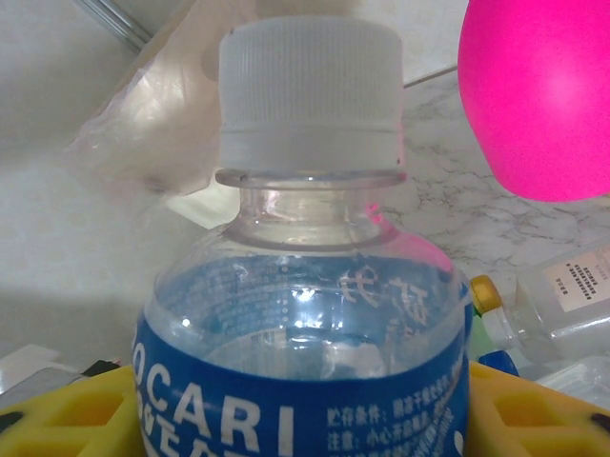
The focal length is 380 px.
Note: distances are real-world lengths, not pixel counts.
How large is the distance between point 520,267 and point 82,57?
0.734 m

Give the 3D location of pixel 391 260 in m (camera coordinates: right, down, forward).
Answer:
(0.017, 0.006, 0.075)

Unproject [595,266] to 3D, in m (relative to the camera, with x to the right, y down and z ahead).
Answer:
(0.183, 0.022, 0.233)

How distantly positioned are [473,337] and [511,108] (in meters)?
0.200

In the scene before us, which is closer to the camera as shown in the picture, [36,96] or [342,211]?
[342,211]

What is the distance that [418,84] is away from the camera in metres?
0.563

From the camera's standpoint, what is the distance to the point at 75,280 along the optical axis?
0.623 metres

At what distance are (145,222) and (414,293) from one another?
71.5 cm

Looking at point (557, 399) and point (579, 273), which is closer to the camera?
point (557, 399)

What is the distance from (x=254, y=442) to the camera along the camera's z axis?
0.166 feet

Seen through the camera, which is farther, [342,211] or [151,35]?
[151,35]

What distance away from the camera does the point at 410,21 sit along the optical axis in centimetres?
49.0

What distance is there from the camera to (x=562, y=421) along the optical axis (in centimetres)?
6.2

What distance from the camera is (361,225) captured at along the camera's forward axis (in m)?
0.078

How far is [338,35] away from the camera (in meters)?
0.068

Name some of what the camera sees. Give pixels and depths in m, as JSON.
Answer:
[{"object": "white-capped bottle", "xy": [305, 315], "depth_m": 0.064}]

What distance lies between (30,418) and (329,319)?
53 mm

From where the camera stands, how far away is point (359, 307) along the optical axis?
0.215ft
